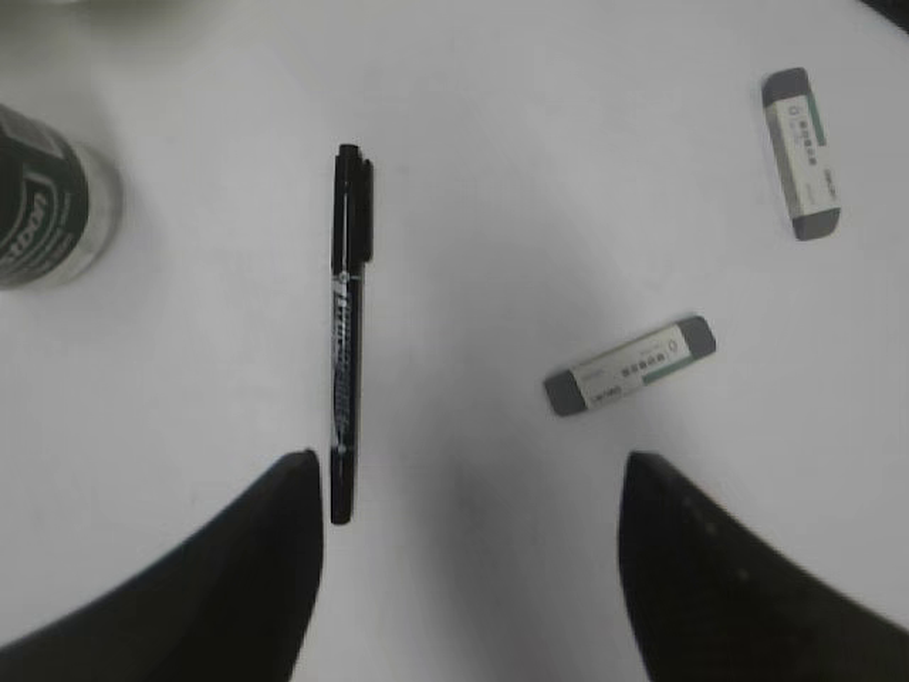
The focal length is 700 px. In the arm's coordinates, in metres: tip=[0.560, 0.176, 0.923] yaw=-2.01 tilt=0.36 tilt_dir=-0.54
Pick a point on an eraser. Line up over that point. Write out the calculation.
Eraser: at (628, 364)
Going straight down, the gripper lands at: (448, 395)
Offset right in the picture ~ 0.068 m
Offset up in the picture ~ 0.013 m
Picture right, in the arm's axes = (cos(yaw), sin(yaw)) = (cos(-2.01), sin(-2.01)) = (-0.425, -0.905)
Picture up, in the arm's axes = (-sin(yaw), cos(yaw)) = (0.905, -0.425)
Move = offset right * picture right + offset up * picture up = 0.068 * (-0.425, -0.905) + 0.013 * (0.905, -0.425) = (-0.017, -0.067) m
Target = tip + move = (0.560, 0.176) + (-0.017, -0.067) = (0.543, 0.109) m
Length of the move = sqrt((-0.017)**2 + (-0.067)**2) = 0.069 m
Lined up to begin with (within 0.02 m)? 0.069 >= 0.02, so no
